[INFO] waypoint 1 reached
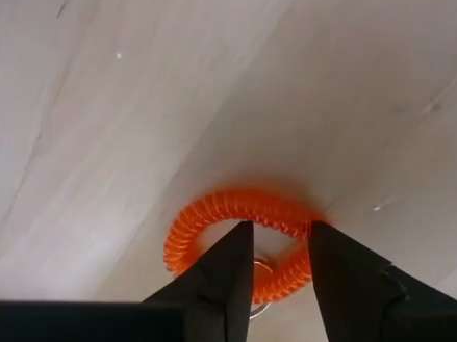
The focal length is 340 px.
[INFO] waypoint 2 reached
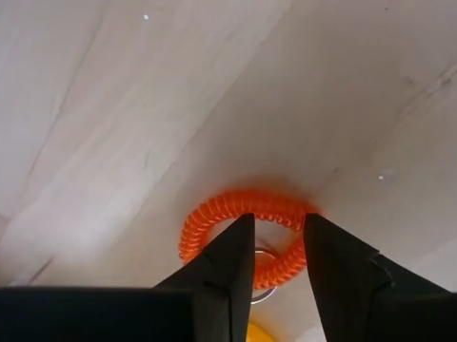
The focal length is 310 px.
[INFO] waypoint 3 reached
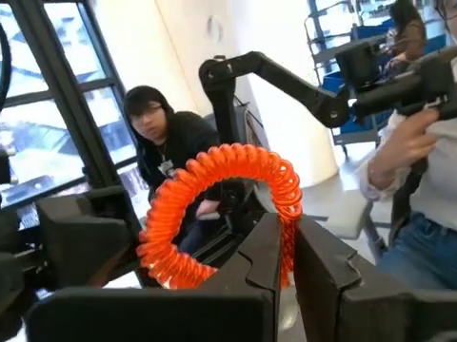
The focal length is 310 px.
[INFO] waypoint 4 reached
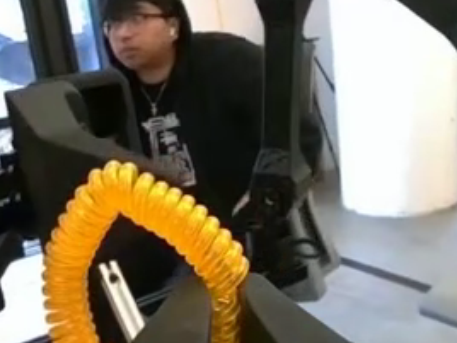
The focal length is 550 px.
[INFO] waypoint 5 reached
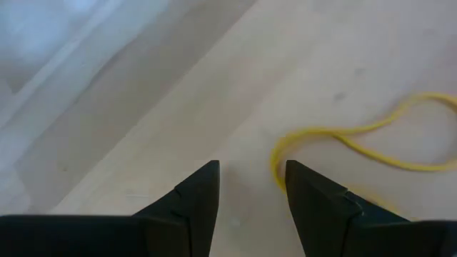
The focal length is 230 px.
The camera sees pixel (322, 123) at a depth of 11.4 cm.
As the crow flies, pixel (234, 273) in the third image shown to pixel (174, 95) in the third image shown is 324.5 cm.
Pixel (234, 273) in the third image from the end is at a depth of 6.4 cm.
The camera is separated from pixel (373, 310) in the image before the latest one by 222.6 cm.
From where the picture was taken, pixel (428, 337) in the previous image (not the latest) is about 200.1 cm away.
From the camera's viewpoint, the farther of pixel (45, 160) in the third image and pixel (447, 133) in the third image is pixel (45, 160) in the third image.
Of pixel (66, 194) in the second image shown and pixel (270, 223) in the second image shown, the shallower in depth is pixel (270, 223) in the second image shown.
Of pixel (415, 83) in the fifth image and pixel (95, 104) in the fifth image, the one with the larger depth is pixel (95, 104) in the fifth image.
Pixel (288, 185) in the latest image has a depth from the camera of 10.0 cm.
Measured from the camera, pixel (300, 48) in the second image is 9.3 cm away.
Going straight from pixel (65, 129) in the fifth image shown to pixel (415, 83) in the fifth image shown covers 20.2 cm.
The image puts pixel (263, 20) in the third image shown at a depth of 308.2 cm.
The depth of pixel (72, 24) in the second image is 10.8 cm.
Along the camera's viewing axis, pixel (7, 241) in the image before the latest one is 18.2 cm out.
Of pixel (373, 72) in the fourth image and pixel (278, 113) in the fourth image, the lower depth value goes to pixel (278, 113) in the fourth image.
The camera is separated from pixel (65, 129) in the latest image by 15.1 cm.
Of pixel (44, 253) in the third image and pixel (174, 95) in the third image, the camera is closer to pixel (44, 253) in the third image.
